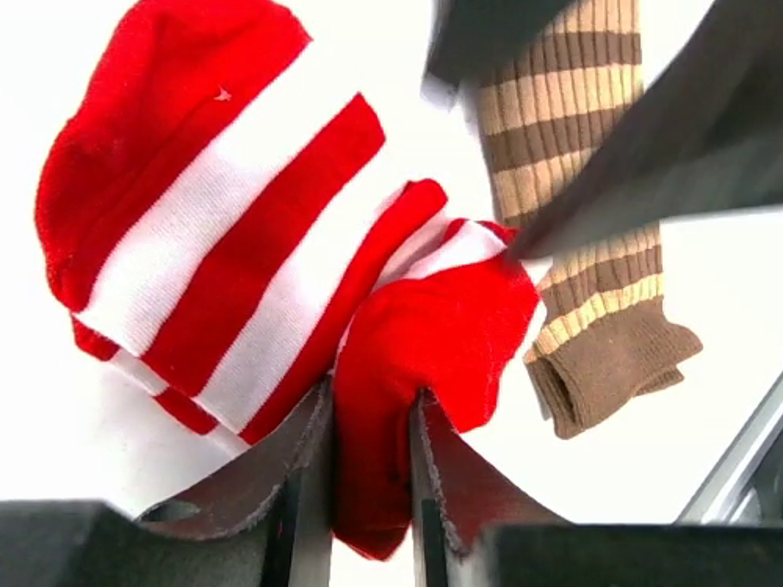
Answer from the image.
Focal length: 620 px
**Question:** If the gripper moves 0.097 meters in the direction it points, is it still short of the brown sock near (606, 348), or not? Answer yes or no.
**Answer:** no

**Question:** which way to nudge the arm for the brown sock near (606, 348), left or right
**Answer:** right

